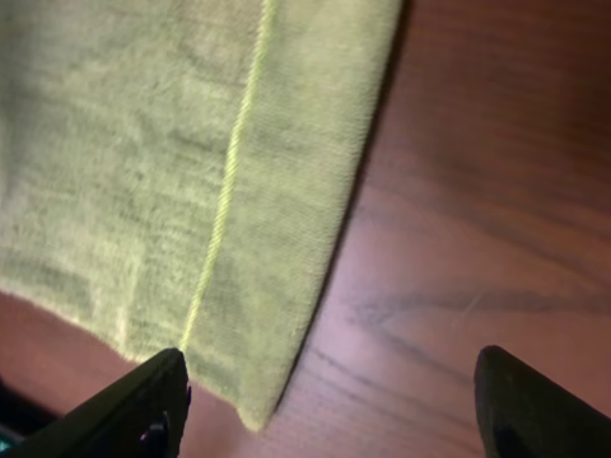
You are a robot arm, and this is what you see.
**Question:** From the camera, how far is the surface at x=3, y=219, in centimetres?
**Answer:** 25.4 centimetres

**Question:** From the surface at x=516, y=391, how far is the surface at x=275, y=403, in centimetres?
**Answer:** 16.2 centimetres

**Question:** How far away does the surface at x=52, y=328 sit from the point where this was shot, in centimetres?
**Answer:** 26.3 centimetres

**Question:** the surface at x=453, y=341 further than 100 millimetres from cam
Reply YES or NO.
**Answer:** YES

